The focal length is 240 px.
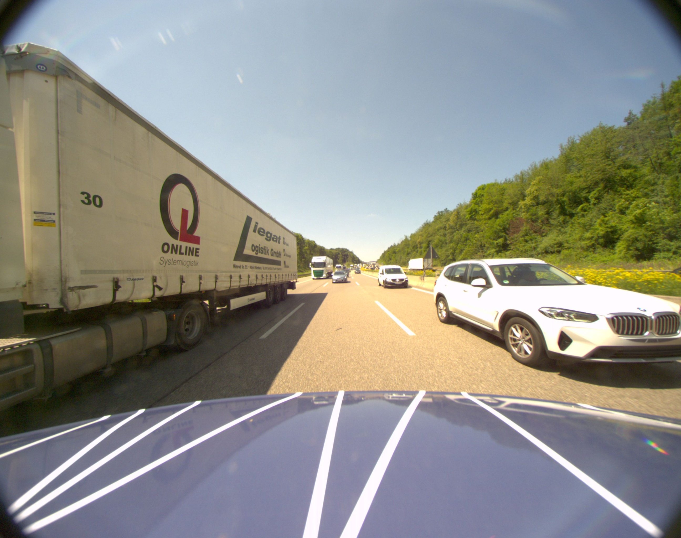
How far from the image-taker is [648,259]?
25.6 m

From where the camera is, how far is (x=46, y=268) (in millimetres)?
2626

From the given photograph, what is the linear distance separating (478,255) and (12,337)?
223 feet

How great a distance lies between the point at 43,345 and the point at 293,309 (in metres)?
7.84

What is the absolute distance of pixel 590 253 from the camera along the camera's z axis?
32.5 metres

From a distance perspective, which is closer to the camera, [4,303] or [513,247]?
[4,303]

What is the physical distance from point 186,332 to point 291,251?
9.66 meters

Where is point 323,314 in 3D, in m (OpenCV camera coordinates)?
(-0.69, 1.63, 9.07)

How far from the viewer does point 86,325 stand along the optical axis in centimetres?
406

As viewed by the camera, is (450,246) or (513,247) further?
(450,246)

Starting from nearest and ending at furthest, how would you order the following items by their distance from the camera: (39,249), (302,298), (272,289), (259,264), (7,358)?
(7,358) < (39,249) < (259,264) < (272,289) < (302,298)

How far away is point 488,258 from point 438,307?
195ft

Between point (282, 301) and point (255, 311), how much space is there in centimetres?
259

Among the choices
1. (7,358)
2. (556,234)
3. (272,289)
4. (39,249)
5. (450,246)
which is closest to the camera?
(7,358)

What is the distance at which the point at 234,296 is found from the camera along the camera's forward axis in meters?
8.05

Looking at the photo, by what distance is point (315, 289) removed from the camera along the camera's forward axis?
20.7m

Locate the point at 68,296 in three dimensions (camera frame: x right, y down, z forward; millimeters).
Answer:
(-3101, 282, 2716)

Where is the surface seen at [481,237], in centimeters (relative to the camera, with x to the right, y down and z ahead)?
(3616, -875, 6187)

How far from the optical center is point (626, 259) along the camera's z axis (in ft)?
87.8

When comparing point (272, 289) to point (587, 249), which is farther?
point (587, 249)

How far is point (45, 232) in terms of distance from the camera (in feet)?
8.56

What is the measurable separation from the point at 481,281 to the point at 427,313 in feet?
5.95

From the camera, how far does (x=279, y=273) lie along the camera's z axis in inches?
458
